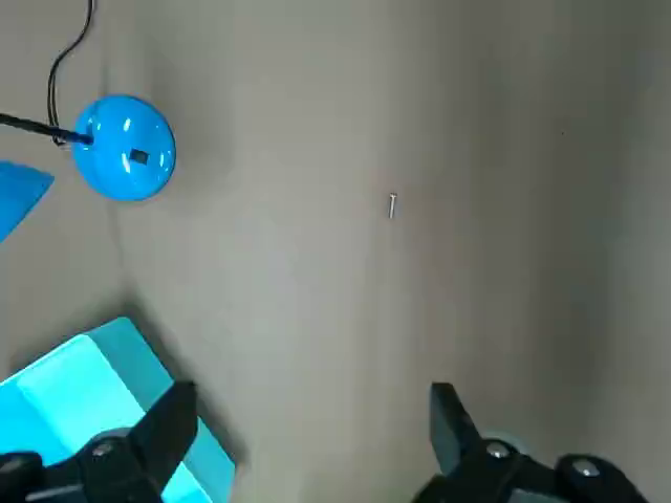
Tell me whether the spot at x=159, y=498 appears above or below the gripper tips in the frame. Below.
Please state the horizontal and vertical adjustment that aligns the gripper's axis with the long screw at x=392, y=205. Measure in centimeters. 7.8 cm right / 6.9 cm up.
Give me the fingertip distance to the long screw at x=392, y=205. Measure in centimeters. 43.6 cm.
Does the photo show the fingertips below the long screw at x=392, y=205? Yes.
